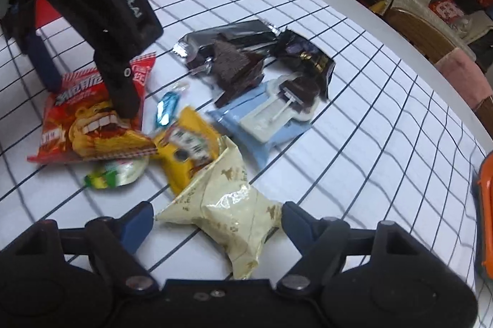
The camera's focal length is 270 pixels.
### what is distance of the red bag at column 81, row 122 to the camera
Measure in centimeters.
16 centimeters

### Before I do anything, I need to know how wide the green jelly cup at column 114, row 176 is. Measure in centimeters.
2 centimeters

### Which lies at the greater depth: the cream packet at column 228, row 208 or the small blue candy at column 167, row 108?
The small blue candy

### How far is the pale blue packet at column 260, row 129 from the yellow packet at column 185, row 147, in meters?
0.06 meters

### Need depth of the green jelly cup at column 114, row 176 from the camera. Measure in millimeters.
171 millimeters

